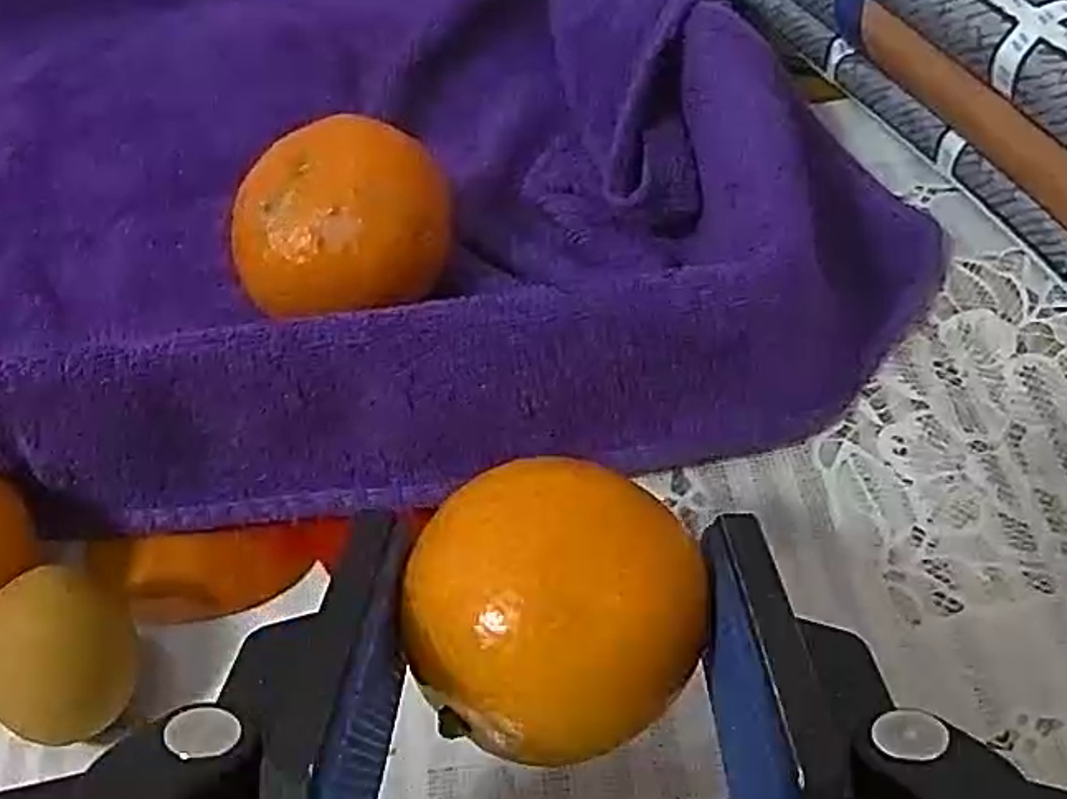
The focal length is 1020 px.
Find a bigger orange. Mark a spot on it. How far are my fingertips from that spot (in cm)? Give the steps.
Where the fingertips would meet: pixel (565, 565), depth ≈ 12.9 cm
Bigger orange: pixel (550, 593), depth ≈ 9.5 cm
Ahead = object depth − fingertip depth = 9.5 − 12.9 = -3.4 cm
Right of the fingertips ≈ -0.2 cm
Down from the fingertips ≈ -0.7 cm
Straight-line distance = √(ahead² + right² + down²) = √((-3.4)² + (-0.2)² + (-0.7)²) = 3.5 cm
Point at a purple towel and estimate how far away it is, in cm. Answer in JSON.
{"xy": [27, 132], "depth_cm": 25.6}
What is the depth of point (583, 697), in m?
0.093
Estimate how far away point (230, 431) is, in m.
0.150
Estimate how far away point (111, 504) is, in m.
0.156
